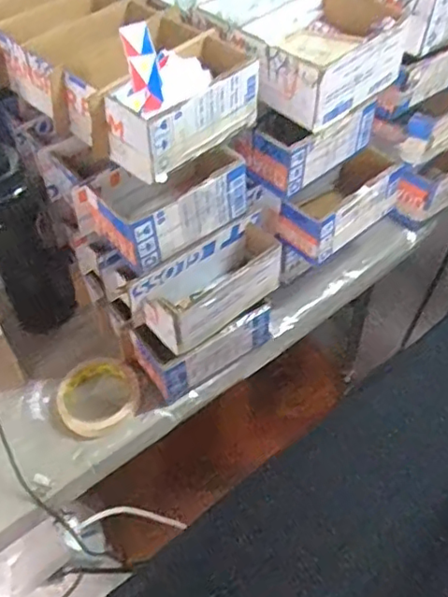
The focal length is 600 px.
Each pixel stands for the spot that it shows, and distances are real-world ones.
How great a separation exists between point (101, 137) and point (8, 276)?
255mm

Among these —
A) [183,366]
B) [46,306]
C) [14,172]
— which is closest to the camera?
[14,172]

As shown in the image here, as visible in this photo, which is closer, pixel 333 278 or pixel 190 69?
pixel 190 69

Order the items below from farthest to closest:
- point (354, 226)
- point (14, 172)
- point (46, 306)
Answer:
point (46, 306) > point (354, 226) > point (14, 172)

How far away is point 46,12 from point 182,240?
1.127ft

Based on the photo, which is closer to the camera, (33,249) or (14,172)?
(14,172)

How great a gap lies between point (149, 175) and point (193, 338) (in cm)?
18.4

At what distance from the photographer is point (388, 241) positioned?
88.4 cm

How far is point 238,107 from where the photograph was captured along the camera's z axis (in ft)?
2.06

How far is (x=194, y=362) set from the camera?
0.70 metres

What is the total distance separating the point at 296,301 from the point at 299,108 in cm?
27.3

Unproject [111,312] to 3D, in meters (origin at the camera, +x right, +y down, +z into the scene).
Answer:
(-0.139, 0.017, 0.742)

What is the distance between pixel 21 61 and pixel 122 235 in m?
0.25

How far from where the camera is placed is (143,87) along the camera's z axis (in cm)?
60.6

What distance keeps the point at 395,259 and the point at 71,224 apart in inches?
18.42

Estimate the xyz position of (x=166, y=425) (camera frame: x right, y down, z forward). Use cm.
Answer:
(-7.0, 15.2, 72.6)

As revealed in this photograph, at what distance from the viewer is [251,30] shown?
0.70m

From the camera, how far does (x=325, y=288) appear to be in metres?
0.84

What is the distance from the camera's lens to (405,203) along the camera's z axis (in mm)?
887

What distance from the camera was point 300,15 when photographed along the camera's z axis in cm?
73.4

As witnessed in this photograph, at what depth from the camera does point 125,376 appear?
0.74 m

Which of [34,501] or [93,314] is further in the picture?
[93,314]

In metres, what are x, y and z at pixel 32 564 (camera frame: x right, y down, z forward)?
(-0.238, 0.331, 0.753)
